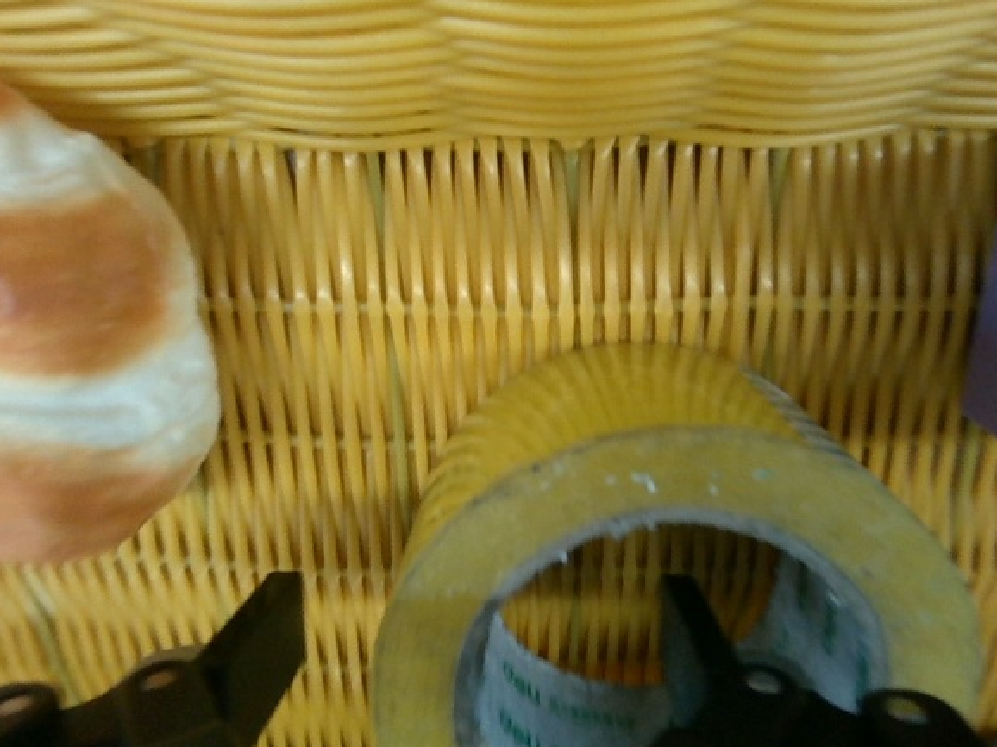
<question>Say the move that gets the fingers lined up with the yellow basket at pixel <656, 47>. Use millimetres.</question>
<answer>Right by 31 mm; up by 117 mm.</answer>
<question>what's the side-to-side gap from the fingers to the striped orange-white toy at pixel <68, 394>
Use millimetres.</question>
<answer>Left by 61 mm.</answer>
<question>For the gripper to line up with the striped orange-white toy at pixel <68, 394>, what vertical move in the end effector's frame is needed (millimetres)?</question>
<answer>Up by 63 mm.</answer>
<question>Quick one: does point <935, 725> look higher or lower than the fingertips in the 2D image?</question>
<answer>Lower.</answer>
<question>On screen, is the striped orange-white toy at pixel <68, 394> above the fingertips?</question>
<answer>Yes.</answer>
